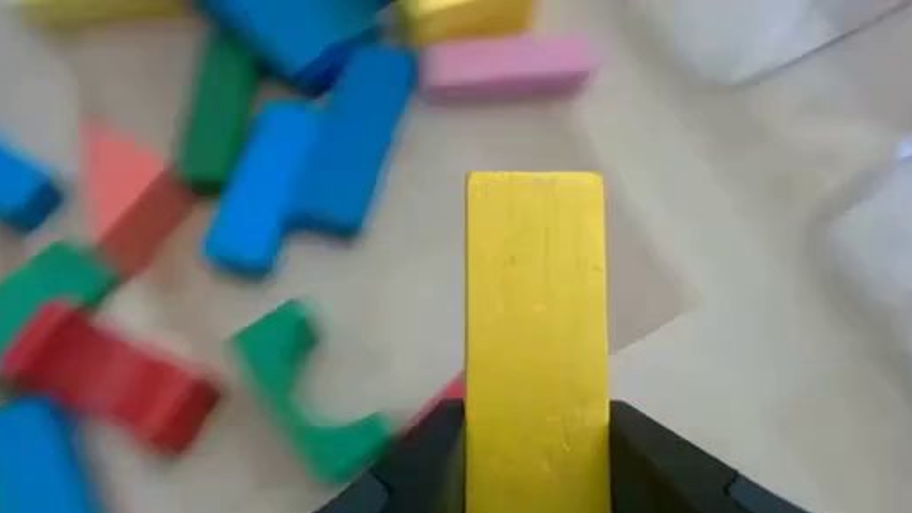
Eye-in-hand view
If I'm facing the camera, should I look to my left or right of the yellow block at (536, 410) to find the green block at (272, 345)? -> right
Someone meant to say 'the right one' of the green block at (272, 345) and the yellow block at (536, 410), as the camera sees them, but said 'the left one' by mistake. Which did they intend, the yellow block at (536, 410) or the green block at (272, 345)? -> the yellow block
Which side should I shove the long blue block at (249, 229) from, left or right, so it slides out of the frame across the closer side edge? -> right
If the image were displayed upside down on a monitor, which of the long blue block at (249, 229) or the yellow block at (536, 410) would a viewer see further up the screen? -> the yellow block
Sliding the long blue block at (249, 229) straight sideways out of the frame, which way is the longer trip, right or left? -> right
